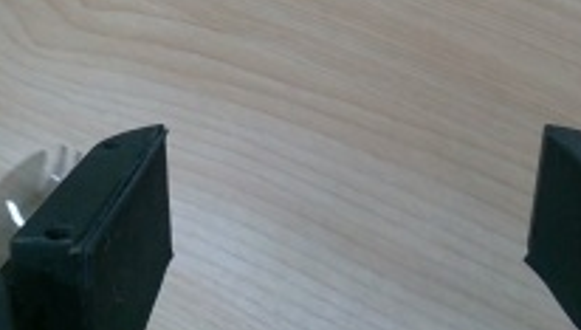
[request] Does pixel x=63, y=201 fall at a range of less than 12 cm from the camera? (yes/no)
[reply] yes
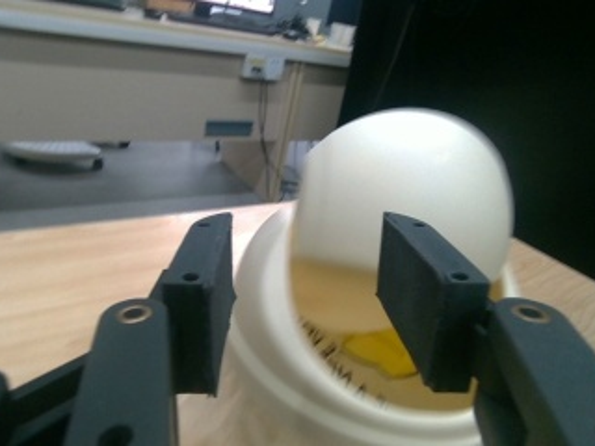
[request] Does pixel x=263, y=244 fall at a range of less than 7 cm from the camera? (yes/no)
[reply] no
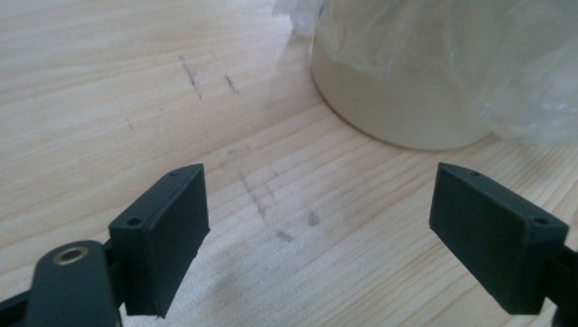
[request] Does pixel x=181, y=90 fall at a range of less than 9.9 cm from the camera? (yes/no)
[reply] no
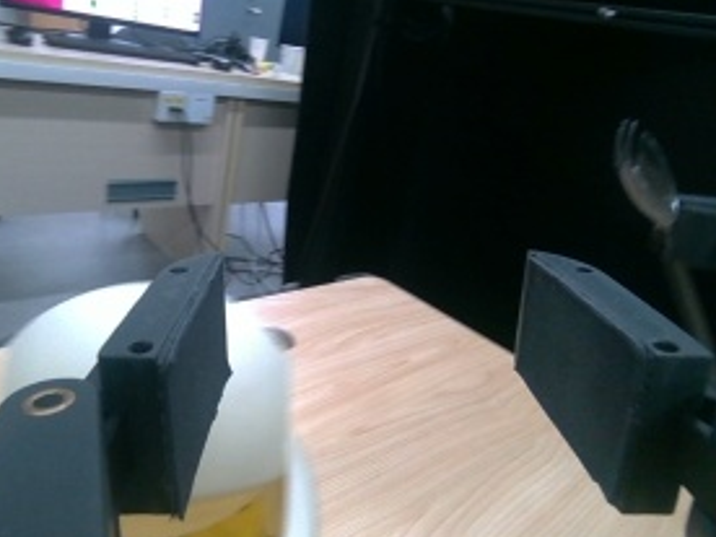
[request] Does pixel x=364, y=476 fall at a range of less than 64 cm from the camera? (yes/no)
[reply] yes
